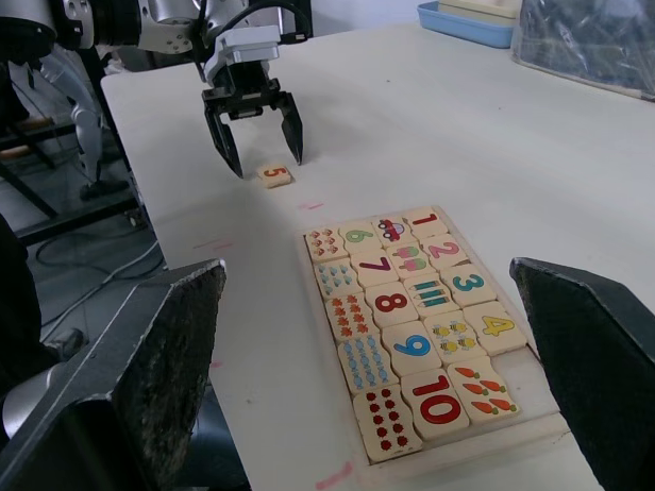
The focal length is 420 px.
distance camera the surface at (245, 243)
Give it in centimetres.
I'd estimate 34.0 centimeters.

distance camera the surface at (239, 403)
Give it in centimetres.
I'd estimate 23.2 centimeters.

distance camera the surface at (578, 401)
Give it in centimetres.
I'd estimate 7.5 centimeters.

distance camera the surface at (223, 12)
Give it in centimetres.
I'd estimate 40.1 centimeters.

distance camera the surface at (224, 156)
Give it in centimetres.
I'd estimate 40.9 centimeters.

